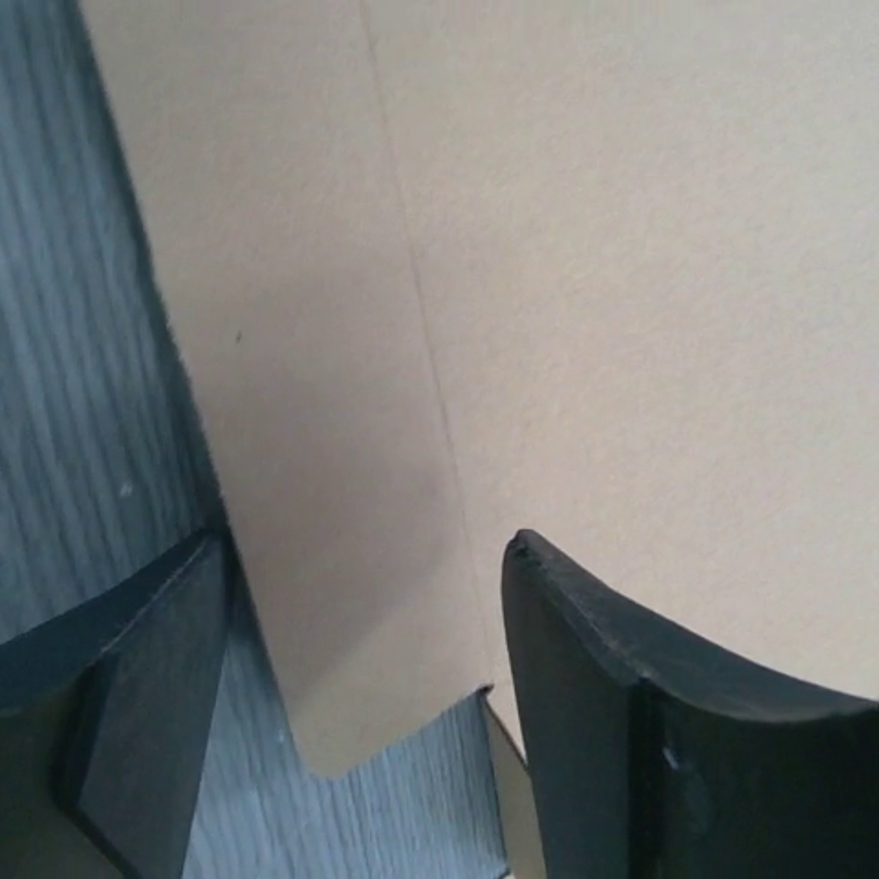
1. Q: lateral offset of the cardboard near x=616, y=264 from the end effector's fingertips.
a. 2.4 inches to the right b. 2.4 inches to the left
a
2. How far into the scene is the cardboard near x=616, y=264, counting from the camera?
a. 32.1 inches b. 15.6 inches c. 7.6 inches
c
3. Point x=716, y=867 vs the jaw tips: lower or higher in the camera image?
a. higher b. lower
b
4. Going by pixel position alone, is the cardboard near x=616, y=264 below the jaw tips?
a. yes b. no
b
